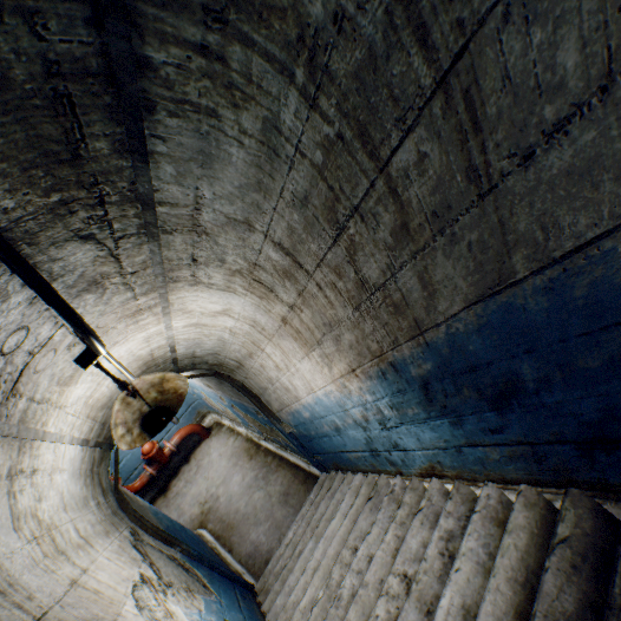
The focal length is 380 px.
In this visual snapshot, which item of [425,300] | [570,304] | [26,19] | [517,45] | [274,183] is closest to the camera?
[26,19]

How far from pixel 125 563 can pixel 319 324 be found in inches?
83.7

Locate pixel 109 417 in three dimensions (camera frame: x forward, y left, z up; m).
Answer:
(2.97, 1.58, -0.84)

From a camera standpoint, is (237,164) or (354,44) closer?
(354,44)

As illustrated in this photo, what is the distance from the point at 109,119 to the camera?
3.01ft

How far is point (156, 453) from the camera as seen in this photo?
686 cm

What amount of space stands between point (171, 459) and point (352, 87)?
7835 mm

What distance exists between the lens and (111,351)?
2138mm

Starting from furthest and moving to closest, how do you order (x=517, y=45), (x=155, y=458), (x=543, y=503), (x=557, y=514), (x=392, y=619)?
1. (x=155, y=458)
2. (x=392, y=619)
3. (x=543, y=503)
4. (x=557, y=514)
5. (x=517, y=45)

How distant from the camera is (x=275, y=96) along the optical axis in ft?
3.30

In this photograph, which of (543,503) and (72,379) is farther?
(543,503)

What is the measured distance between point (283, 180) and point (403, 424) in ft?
6.27

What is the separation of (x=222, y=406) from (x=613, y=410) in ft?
20.1

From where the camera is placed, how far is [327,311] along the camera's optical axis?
6.59 ft

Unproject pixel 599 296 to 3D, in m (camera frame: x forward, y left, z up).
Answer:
(1.07, -0.82, 0.04)

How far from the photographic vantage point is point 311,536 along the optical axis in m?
4.30

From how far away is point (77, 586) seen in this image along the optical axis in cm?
183

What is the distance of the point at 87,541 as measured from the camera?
2.32 meters

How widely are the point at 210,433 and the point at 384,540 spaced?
5.34 meters

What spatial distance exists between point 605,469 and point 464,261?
1218 mm

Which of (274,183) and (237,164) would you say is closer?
(237,164)

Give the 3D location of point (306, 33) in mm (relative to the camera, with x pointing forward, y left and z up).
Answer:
(856, 10, 630)

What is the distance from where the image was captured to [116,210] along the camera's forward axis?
121cm
